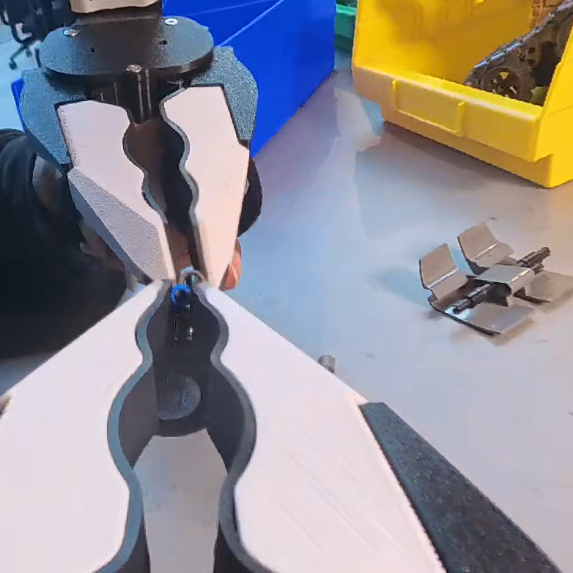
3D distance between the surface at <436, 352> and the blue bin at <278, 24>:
350 mm.
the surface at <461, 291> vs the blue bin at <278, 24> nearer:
The surface at <461, 291>.
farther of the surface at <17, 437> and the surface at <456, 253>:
The surface at <456, 253>.
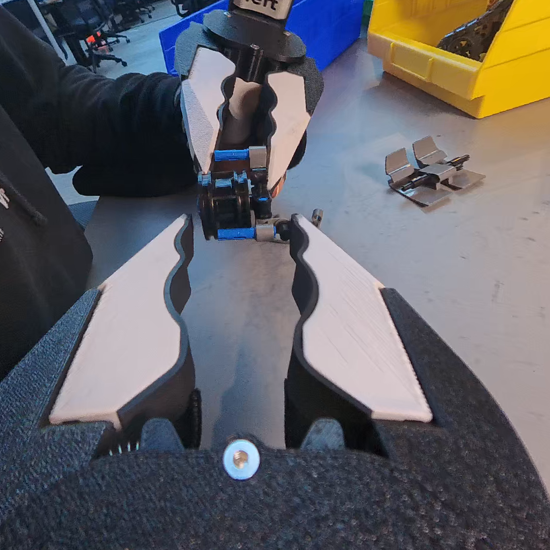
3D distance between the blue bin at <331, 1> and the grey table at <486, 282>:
437 mm.
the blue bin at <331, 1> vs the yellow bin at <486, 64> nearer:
The yellow bin.
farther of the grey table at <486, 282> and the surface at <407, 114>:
The surface at <407, 114>.
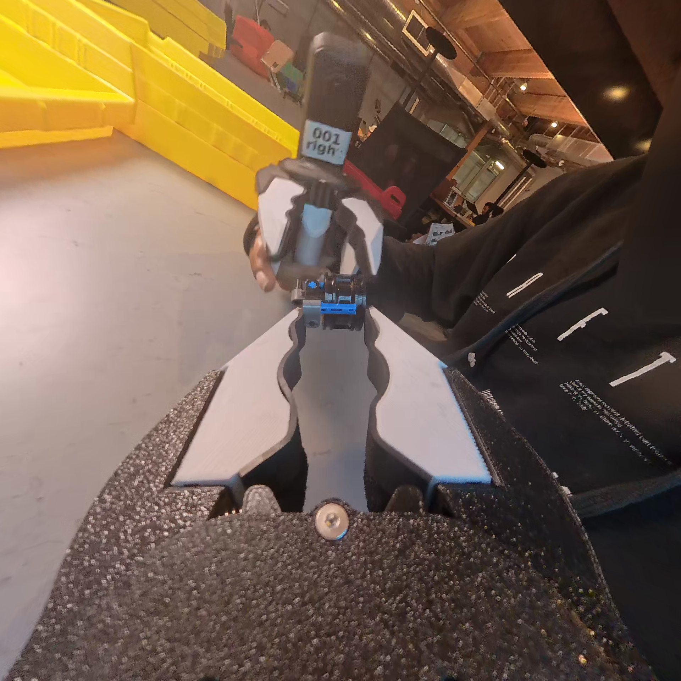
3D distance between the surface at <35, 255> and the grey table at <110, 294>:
49 mm.
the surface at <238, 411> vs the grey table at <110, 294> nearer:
The surface at <238, 411>.
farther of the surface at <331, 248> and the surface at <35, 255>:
The surface at <331, 248>.
